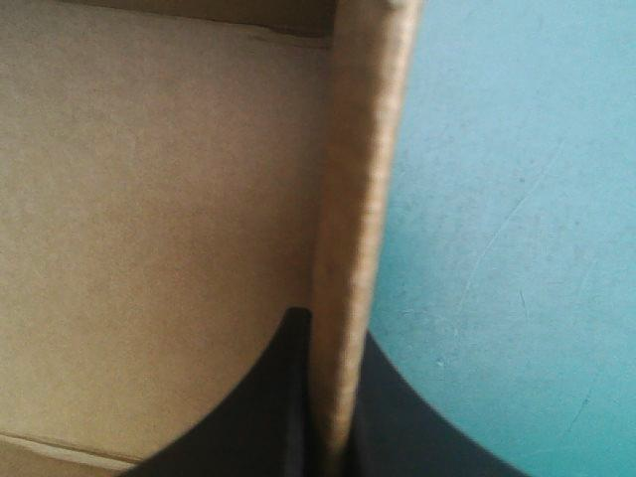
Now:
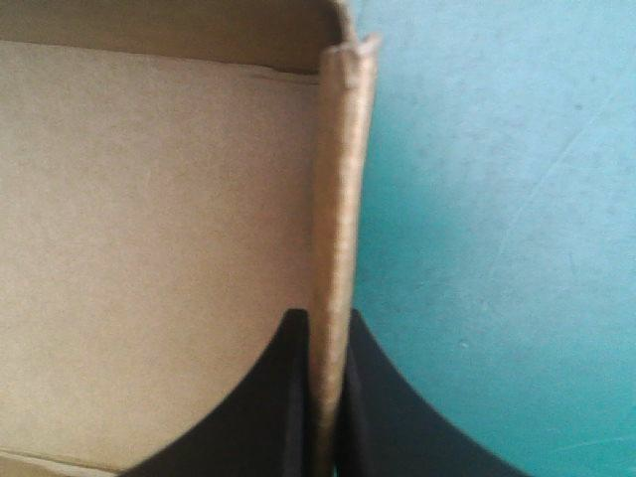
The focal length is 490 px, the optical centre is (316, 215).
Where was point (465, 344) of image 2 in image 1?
[440, 363]
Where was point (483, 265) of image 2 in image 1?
[454, 298]
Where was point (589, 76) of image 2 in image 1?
[529, 158]
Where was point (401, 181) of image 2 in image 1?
[392, 229]
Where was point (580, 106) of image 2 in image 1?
[523, 179]
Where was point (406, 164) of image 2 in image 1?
[396, 216]
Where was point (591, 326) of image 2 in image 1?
[538, 350]
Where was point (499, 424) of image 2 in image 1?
[467, 434]
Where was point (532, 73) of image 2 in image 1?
[488, 153]
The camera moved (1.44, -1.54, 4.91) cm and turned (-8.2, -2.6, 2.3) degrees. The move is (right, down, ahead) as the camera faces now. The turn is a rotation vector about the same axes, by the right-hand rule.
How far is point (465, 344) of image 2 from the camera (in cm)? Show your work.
In image 1: (440, 363)
Lens distortion: small
Corrected for the turn = (440, 363) rotated by (8.2, 2.6, -2.3) degrees = (464, 285)
Shift in y = 285 - 344 = -59 px
Pixels from centre = 285 - 215 = 70 px
Depth = (focal length * move down - pixels from centre * move ahead) / shift = (490 * (-1.54) - 70 * 4.91) / (-59) = (-754.6 - 343.7) / (-59) = -1098.3 / (-59) = 18.6 cm
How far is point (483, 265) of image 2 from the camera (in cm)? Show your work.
In image 1: (454, 298)
Lens distortion: small
Corrected for the turn = (454, 298) rotated by (8.2, 2.6, -2.3) degrees = (478, 222)
Shift in y = 222 - 265 = -43 px
Pixels from centre = 222 - 215 = 7 px
Depth = (focal length * move down - pixels from centre * move ahead) / shift = (490 * (-1.54) - 7 * 4.91) / (-43) = (-754.6 - 34.37) / (-43) = -788.97 / (-43) = 18.3 cm
